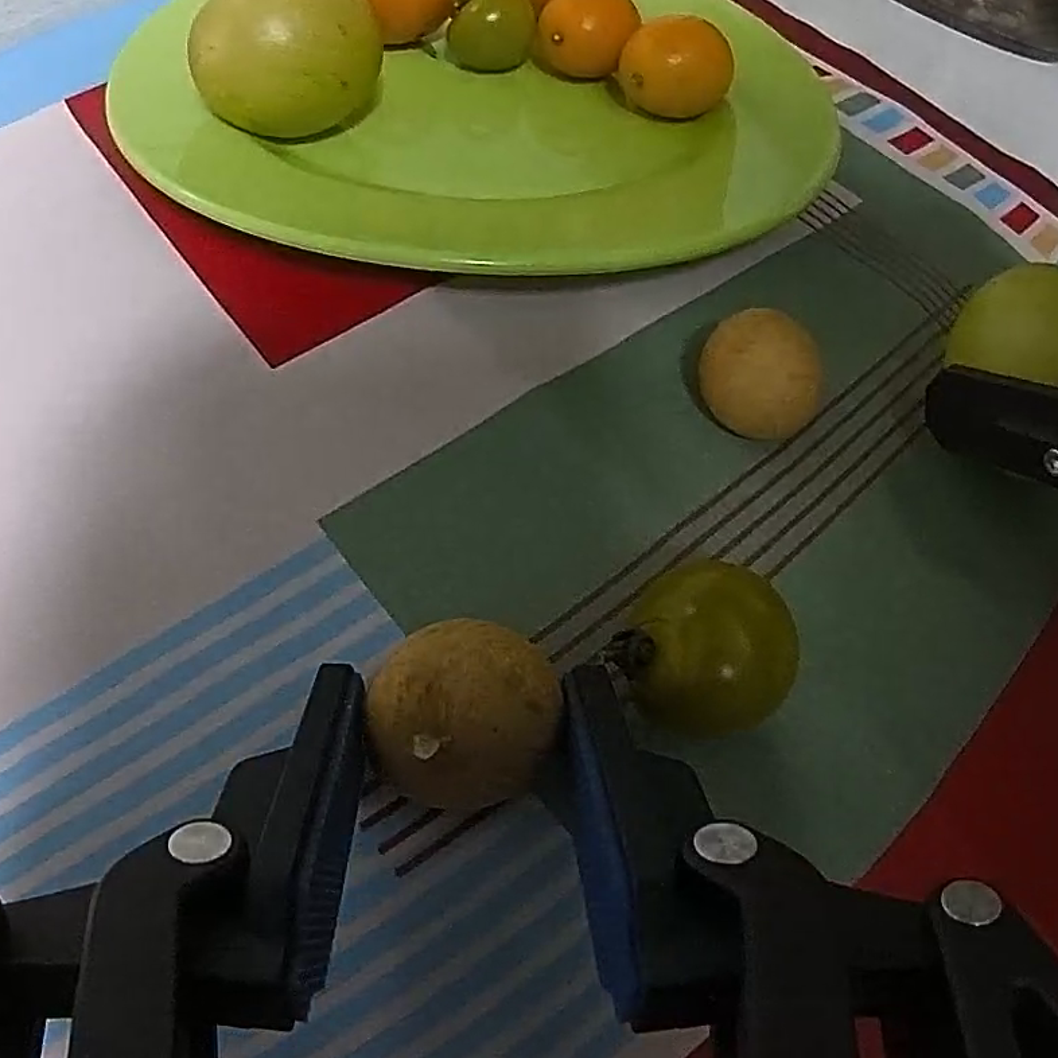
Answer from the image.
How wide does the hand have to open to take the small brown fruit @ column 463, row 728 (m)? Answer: around 0.026m
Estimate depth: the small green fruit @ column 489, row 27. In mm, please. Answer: around 224mm
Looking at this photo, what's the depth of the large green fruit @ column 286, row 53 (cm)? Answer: around 18.2cm
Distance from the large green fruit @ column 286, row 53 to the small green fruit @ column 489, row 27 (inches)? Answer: around 2.9in
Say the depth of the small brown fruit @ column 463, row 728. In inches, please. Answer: around 4.0in
